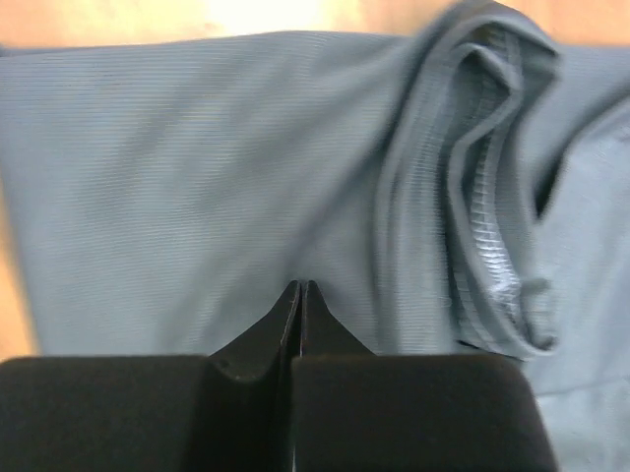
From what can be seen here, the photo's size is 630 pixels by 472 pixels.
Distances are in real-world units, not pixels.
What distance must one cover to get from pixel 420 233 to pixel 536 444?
0.107 metres

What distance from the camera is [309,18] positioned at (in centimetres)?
13.5

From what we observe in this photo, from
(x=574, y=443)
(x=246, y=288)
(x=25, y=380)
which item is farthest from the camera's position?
(x=574, y=443)

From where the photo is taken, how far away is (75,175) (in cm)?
12.9

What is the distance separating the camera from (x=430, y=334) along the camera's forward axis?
136 millimetres

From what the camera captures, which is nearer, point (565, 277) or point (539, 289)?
point (539, 289)

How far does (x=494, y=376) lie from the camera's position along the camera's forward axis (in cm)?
3.3

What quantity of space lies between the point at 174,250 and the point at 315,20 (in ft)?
0.316

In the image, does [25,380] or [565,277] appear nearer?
[25,380]

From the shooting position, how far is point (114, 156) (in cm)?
12.9

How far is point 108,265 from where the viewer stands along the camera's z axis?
0.138 meters

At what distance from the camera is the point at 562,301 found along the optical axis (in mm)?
162

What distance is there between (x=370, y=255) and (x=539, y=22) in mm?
108

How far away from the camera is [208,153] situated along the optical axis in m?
0.133

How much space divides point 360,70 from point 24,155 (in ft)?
0.380

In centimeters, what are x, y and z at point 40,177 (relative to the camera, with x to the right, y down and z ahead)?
(-9.4, -2.1, 12.9)

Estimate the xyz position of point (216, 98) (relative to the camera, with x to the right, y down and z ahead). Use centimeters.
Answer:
(-3.4, -4.7, 12.9)
